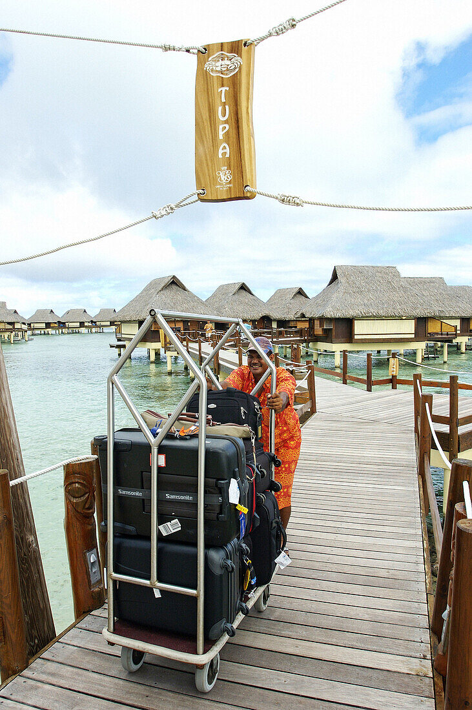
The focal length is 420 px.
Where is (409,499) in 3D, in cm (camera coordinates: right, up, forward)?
(194, -161, 471)

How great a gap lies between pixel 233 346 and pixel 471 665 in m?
26.1

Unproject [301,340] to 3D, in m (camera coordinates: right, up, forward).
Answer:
(4.55, 1.01, 29.41)

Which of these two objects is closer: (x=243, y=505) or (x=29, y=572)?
(x=243, y=505)

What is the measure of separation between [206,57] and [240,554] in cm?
326

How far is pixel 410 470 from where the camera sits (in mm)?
5680

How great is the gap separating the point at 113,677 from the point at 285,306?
4050 centimetres

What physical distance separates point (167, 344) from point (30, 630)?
25.6 meters

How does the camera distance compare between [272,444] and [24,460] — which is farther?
[24,460]

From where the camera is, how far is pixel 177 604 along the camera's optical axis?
6.50ft

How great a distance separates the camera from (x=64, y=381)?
27.1 m

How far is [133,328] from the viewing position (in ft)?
117

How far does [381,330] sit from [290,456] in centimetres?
2888

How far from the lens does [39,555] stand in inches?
112

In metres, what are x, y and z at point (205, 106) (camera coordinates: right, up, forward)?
(-0.22, 1.79, 3.04)

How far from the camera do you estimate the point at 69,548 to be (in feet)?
8.66

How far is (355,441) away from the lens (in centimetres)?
718

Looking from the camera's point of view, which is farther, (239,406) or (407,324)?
(407,324)

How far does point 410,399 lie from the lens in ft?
35.3

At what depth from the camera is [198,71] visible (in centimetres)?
304

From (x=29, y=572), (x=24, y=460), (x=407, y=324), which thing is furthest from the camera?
(x=407, y=324)

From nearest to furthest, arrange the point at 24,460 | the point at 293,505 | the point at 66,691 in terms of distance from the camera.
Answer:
the point at 66,691 → the point at 293,505 → the point at 24,460

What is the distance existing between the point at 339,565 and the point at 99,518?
6.24 ft
